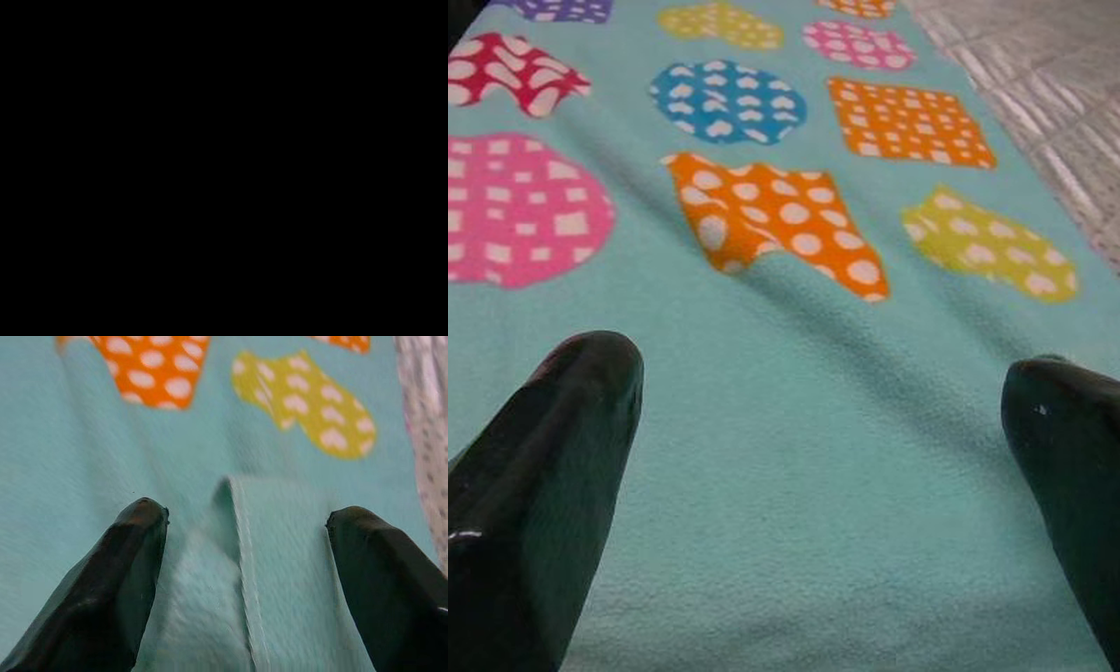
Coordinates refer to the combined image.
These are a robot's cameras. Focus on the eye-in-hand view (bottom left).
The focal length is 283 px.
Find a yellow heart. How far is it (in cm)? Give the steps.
Location: (308, 402)
Endpoints: (245, 352), (369, 450)
Span in pixels = √((369 − 245)² + (450 − 352)²) = 158 px
Physical span ≈ 12.3 cm
Distance from the camera = focal length × physical span ÷ span in pixels = 283 × 12.3 ÷ 158 = 22.0 cm
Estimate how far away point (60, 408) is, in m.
0.151
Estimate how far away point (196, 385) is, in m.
0.193
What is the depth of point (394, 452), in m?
0.204
